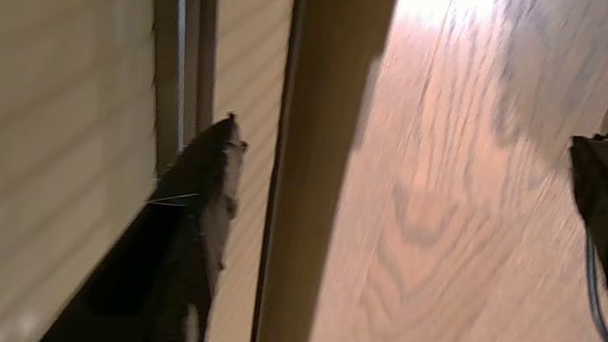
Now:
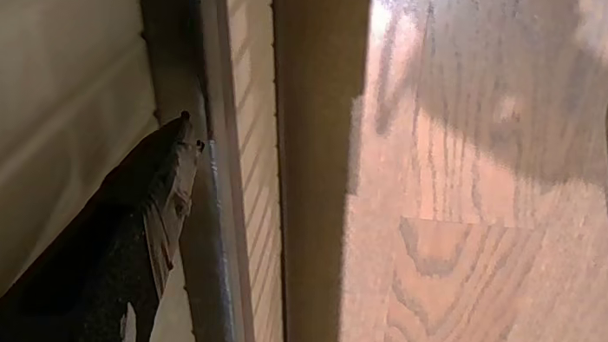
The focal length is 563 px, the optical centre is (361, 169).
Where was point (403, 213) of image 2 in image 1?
[399, 177]
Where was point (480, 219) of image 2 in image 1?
[467, 199]
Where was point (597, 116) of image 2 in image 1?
[593, 123]
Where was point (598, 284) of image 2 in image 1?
[570, 290]
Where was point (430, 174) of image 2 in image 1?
[430, 146]
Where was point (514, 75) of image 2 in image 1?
[521, 66]
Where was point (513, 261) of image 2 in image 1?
[493, 249]
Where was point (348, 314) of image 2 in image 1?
[332, 265]
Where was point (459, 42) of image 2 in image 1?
[475, 24]
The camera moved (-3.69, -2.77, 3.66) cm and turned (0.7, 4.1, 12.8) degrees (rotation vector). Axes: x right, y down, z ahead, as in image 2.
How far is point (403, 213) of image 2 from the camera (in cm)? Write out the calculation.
Match in image 1: (399, 177)
Lens distortion: small
With the camera's turn undone = (399, 177) rotated by (-0.7, -4.1, -12.8) degrees = (361, 180)
Shift in x = 361 - 403 = -42 px
Pixels from centre = 361 - 361 = 0 px
Depth = (focal length × move right - pixels from centre × move ahead) / shift = (563 × (-3.69) - 0 × 3.66) / (-42) = (-2077.47 - 0) / (-42) = -2077.47 / (-42) = 49.5 cm
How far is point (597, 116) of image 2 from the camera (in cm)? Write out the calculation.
Match in image 1: (593, 123)
Lens distortion: small
With the camera's turn undone = (593, 123) rotated by (-0.7, -4.1, -12.8) degrees = (533, 86)
Shift in x = 533 - 597 = -64 px
Pixels from centre = 533 - 361 = 172 px
Depth = (focal length × move right - pixels from centre × move ahead) / shift = (563 × (-3.69) - 172 × 3.66) / (-64) = (-2077.47 - 629.52) / (-64) = -2706.99 / (-64) = 42.3 cm
